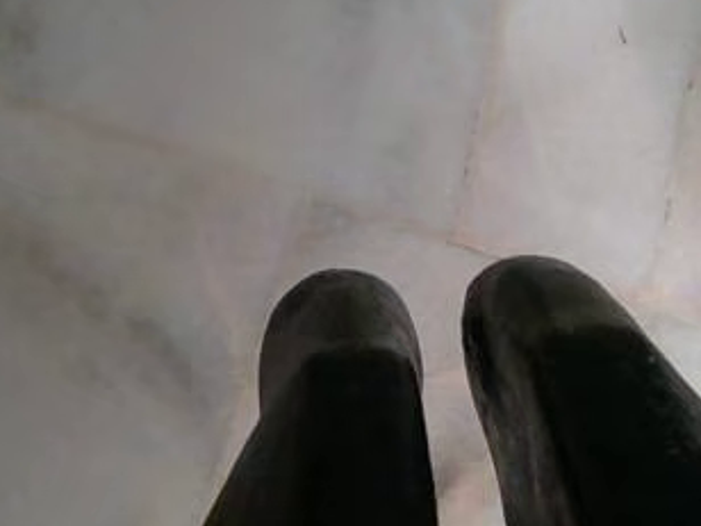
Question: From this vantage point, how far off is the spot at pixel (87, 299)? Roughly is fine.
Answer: 655 mm.

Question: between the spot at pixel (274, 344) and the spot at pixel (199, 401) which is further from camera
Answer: The spot at pixel (199, 401).

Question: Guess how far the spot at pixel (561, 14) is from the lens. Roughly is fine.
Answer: 685 mm.

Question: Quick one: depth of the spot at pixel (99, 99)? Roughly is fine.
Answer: 672 mm.

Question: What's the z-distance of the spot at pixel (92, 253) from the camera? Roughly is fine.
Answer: 659 mm.

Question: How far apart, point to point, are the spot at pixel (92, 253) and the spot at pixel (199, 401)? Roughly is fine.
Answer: 132 mm.

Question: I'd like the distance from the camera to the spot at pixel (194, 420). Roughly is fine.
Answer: 646 mm.

